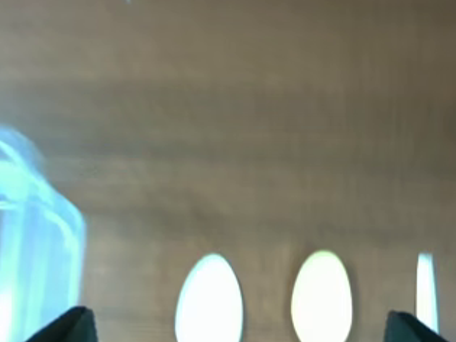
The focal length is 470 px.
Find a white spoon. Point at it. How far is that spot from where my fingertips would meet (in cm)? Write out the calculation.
Where the fingertips would meet: at (237, 331), depth ~ 9.5 cm
White spoon: at (209, 310), depth ~ 27.0 cm
Ahead = object depth - fingertip depth = 27.0 - 9.5 = 17.5 cm
Right of the fingertips ~ -1.7 cm
Down from the fingertips ~ 5.2 cm
Total distance = sqrt(ahead**2 + right**2 + down**2) = sqrt(17.5**2 + (-1.7)**2 + 5.2**2) = 18.3 cm
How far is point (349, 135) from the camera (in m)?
0.306
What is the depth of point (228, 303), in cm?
27.2
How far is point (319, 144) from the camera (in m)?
0.305
